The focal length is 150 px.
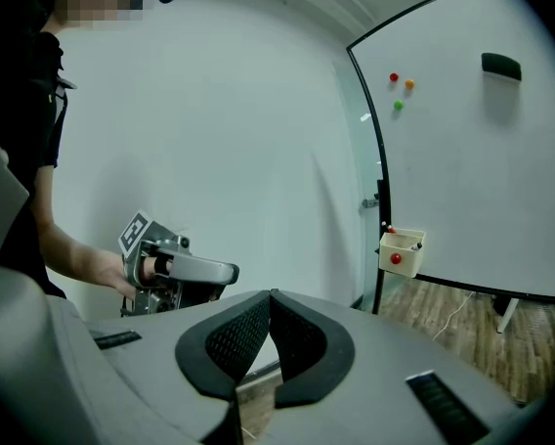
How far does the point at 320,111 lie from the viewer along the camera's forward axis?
0.875 metres

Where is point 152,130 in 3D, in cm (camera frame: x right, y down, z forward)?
(-49.9, -36.4, 41.9)

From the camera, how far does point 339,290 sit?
1.067 metres

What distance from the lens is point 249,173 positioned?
650 millimetres

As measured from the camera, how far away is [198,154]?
0.529m

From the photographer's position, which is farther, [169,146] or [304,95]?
[304,95]

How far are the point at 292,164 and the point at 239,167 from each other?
30.0 centimetres

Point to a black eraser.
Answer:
(500, 65)

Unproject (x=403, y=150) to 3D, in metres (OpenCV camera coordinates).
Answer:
(0.391, -0.218, 0.349)

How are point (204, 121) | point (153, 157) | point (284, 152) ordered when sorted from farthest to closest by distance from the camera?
point (284, 152)
point (204, 121)
point (153, 157)

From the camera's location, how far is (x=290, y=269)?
0.800 meters

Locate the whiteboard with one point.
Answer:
(469,161)

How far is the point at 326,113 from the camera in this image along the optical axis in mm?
913

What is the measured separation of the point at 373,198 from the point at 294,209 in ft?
2.547

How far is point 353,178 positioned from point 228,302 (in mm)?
1251

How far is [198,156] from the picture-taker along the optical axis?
53.1 cm

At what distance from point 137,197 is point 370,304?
1906 millimetres

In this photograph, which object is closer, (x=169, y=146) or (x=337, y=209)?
(x=169, y=146)

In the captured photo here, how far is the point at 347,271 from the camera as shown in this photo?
43.30 inches
